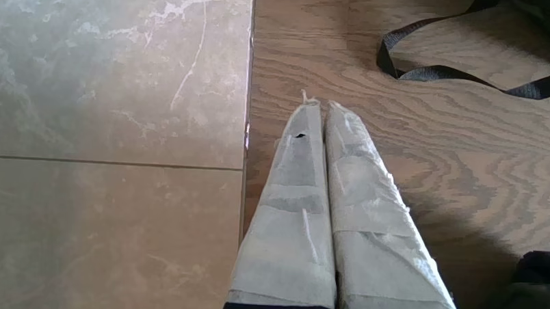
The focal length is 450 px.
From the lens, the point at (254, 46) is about 60.7cm away.
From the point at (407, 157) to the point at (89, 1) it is 49.0cm.
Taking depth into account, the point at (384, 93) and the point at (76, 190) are 44.0cm apart.
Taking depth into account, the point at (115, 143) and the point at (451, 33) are 48.6cm apart.
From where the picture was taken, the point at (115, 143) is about 60.3cm away.
